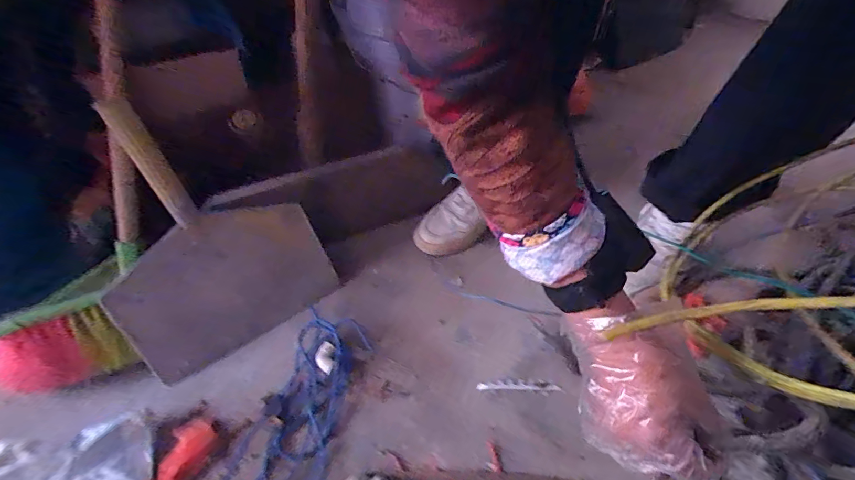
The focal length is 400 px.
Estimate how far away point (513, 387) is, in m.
0.492
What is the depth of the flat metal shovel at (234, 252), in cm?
49.6
